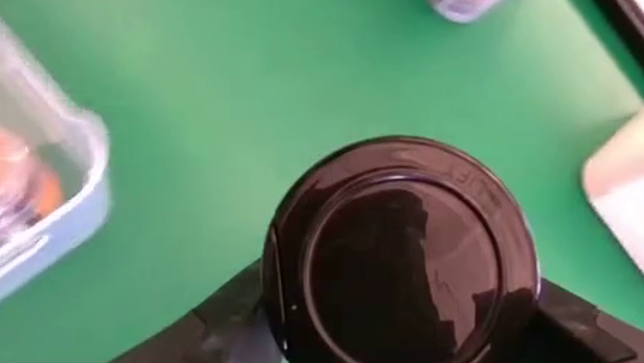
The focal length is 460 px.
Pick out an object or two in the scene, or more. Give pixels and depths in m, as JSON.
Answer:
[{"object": "dark-lidded jar", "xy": [389, 274], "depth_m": 0.081}]

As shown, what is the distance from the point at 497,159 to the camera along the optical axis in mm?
330

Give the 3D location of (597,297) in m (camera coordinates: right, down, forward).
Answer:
(0.198, 0.083, 0.317)

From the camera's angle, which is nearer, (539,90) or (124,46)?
(124,46)

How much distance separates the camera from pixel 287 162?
0.291 metres

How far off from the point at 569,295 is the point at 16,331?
10.08 inches

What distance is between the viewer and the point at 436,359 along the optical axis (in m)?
0.078

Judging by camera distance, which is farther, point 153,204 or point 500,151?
point 500,151

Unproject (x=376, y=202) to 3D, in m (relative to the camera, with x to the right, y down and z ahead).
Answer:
(0.010, 0.004, 0.083)

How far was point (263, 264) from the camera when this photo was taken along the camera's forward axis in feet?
0.280

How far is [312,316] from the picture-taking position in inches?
3.20

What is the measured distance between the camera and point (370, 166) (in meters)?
0.085

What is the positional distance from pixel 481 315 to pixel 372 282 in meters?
0.019

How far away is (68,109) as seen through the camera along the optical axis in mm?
265

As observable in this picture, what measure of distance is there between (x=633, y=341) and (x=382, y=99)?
0.894 feet

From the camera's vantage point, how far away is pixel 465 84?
1.123ft

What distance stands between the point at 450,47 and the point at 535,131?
3.61 inches

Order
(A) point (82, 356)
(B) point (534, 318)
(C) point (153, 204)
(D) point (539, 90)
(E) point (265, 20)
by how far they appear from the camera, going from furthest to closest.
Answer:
1. (D) point (539, 90)
2. (E) point (265, 20)
3. (C) point (153, 204)
4. (A) point (82, 356)
5. (B) point (534, 318)
